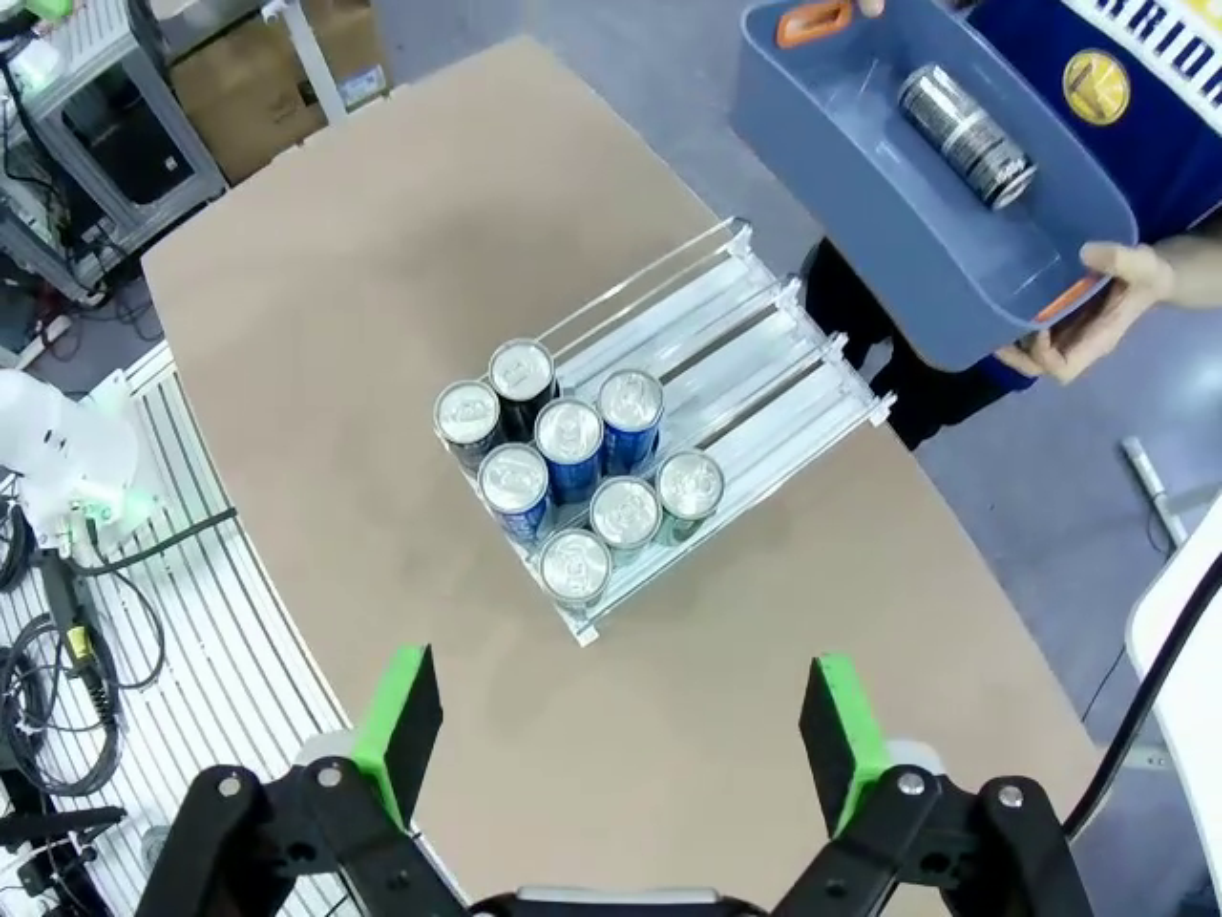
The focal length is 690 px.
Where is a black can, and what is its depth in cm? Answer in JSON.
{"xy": [520, 367], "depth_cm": 53.5}
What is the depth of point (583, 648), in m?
0.605
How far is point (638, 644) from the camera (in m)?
0.606
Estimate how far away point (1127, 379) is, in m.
1.697
